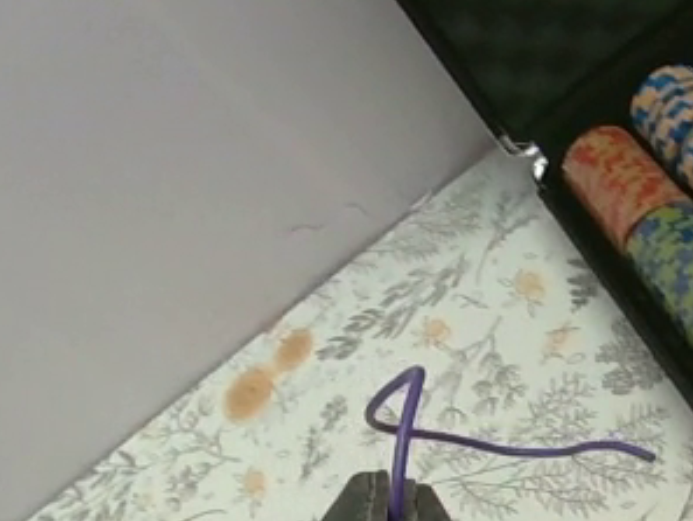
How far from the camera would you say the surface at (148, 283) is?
Looking through the camera, the surface at (148, 283) is about 55.6 centimeters away.
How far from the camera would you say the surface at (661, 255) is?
Looking through the camera, the surface at (661, 255) is about 38.8 centimeters away.
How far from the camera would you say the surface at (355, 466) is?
Looking through the camera, the surface at (355, 466) is about 48.8 centimeters away.
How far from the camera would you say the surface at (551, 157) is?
Looking through the camera, the surface at (551, 157) is about 47.2 centimeters away.
